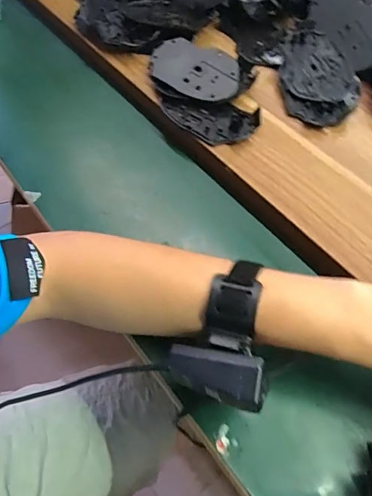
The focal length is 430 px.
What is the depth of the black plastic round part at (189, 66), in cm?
49.4
